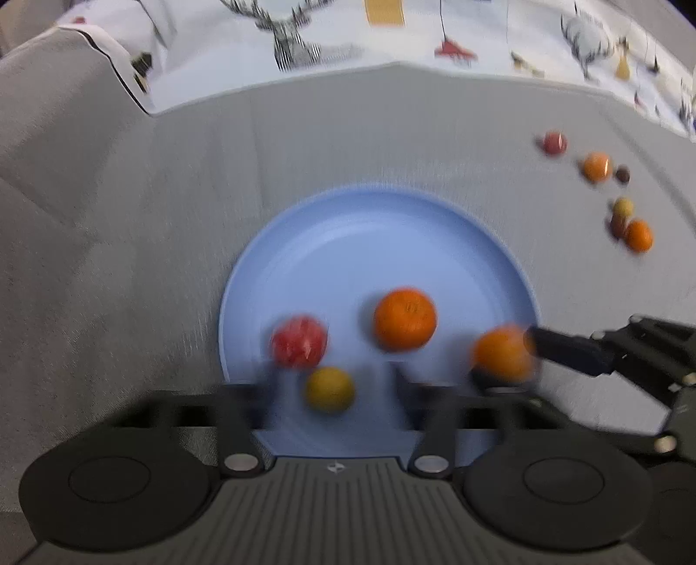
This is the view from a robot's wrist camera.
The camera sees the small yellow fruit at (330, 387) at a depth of 16.4 centimeters.
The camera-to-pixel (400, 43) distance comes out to 37.0 centimeters.
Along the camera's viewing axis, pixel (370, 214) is 22.2 centimeters out.
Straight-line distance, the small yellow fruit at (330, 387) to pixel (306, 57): 40.3 centimeters.
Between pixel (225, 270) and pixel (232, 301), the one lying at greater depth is pixel (225, 270).
